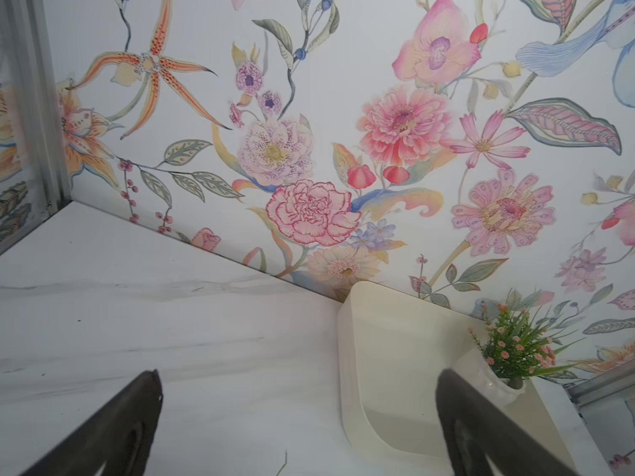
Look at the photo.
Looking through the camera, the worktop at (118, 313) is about 39 centimeters away.
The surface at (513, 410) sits 54 centimeters from the camera.
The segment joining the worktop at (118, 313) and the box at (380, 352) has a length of 43 centimeters.
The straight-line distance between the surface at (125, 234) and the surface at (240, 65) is 34 centimeters.
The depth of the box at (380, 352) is 53 centimeters.
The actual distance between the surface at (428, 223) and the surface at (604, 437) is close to 64 centimeters.
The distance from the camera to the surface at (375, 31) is 33 centimeters.
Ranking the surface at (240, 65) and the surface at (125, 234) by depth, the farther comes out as the surface at (125, 234).
